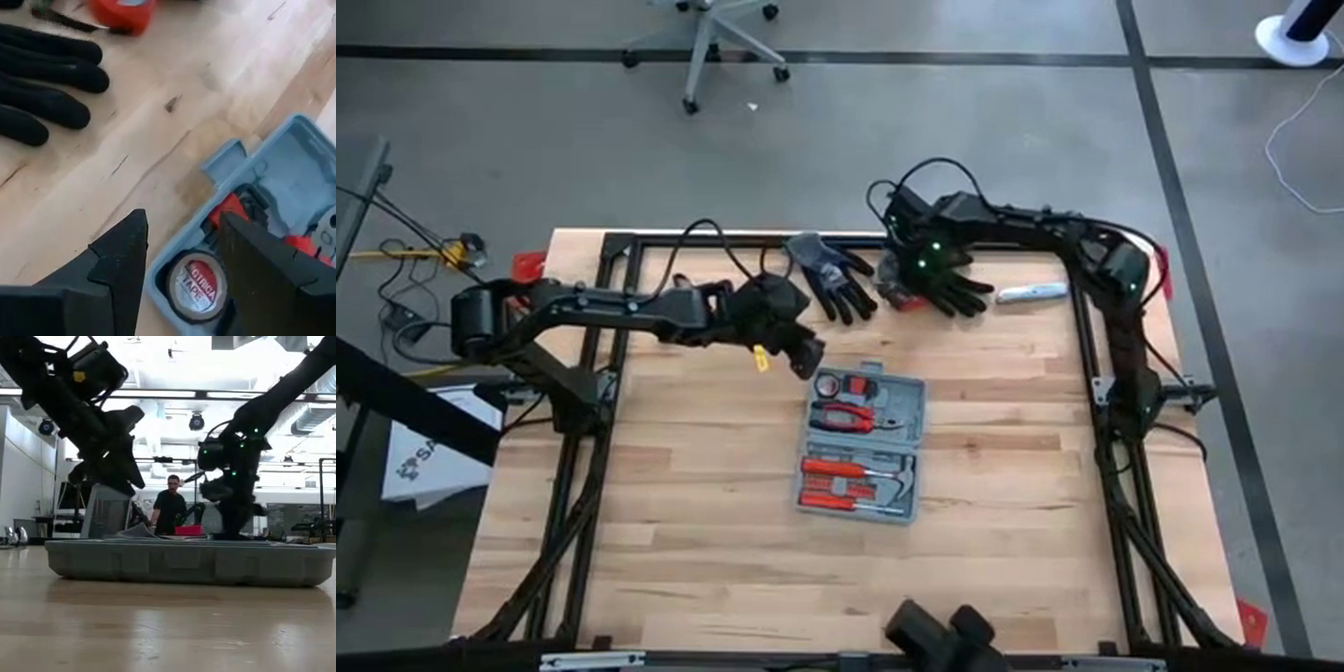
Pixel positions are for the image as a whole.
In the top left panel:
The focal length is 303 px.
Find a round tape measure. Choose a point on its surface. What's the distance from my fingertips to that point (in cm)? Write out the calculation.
Where the fingertips would meet: pixel (181, 223), depth ≈ 11.0 cm
Round tape measure: pixel (195, 281), depth ≈ 19.1 cm
Ahead = object depth - fingertip depth = 19.1 - 11.0 = 8.1 cm
Right of the fingertips ≈ 1.6 cm
Down from the fingertips ≈ 5.1 cm
Total distance = √(ahead² + right² + down²) = √(8.1² + 1.6² + 5.1²) = 9.7 cm
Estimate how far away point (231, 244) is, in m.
0.090
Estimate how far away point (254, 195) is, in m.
0.231
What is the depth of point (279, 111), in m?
0.291
